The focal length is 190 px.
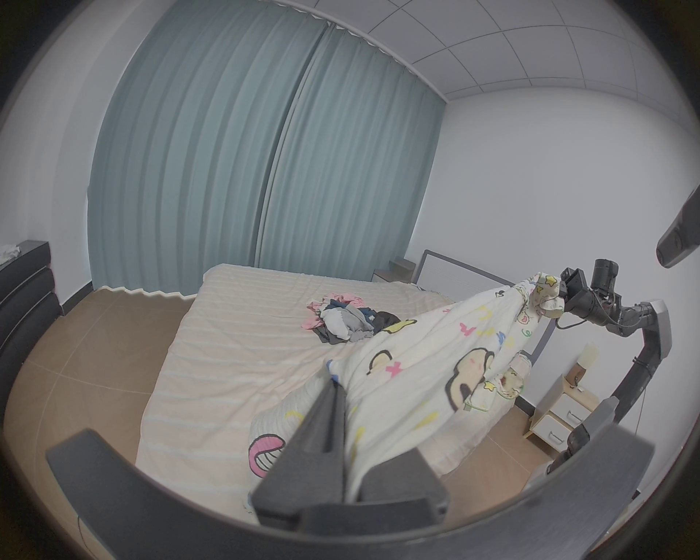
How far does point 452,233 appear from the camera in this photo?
1.776m

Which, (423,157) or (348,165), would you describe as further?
(423,157)

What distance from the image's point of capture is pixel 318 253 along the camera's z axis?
5.928 feet

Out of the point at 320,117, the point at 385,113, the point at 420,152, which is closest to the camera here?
the point at 320,117

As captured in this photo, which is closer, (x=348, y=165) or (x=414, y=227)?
(x=348, y=165)

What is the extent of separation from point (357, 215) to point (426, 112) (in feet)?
5.171

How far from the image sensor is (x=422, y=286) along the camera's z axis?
2031 millimetres

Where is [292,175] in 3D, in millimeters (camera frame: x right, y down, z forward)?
(-470, -864, 1417)

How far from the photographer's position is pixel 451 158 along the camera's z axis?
1756mm

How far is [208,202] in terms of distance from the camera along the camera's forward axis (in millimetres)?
1204

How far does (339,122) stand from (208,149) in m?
1.127

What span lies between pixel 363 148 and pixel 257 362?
1.901m

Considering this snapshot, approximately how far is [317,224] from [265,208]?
479mm

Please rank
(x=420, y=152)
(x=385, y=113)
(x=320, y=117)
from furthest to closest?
(x=420, y=152) → (x=385, y=113) → (x=320, y=117)

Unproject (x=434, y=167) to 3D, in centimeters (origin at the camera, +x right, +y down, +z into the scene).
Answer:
(104.1, -137.6, 199.0)

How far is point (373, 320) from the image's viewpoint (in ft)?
3.311

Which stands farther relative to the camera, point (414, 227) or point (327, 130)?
point (414, 227)

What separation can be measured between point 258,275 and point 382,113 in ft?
6.325

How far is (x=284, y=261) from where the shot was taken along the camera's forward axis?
5.507ft

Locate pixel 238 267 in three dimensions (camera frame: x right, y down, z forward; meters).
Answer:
(-0.821, -0.094, 1.278)

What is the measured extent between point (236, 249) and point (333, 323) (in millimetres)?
1189

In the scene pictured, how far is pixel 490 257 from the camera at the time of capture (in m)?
1.421

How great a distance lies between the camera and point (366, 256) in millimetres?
2085
